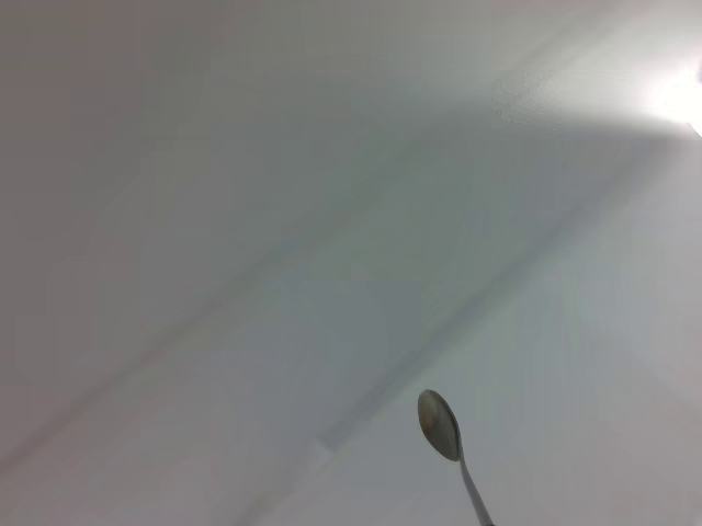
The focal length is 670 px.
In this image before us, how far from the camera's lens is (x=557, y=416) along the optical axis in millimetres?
708

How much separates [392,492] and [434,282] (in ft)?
0.730

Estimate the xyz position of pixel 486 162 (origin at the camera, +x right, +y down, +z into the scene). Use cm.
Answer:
(14.2, -10.3, 66.8)

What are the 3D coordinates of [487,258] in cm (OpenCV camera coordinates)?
(15.8, -0.9, 73.4)

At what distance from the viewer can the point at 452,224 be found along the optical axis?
681mm

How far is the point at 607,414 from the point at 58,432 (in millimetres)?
535

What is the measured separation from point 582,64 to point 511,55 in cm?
10.7

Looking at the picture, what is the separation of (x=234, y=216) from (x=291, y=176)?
0.181 feet

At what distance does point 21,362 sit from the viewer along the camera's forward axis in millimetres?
426

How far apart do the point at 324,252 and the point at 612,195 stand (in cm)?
39.1

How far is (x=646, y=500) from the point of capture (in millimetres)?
687

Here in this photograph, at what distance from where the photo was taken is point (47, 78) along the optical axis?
0.355 metres

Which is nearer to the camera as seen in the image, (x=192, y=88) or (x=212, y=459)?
(x=192, y=88)

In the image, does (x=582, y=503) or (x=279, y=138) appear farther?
(x=582, y=503)

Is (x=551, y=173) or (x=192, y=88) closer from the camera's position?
(x=192, y=88)

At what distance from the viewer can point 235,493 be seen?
65.2cm

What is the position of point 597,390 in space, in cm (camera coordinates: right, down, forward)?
(27.0, 13.3, 71.9)

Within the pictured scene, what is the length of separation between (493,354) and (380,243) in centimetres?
20.0

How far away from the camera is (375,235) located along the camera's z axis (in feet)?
2.027

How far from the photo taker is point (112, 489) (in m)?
0.541

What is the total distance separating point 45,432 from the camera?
46.6cm
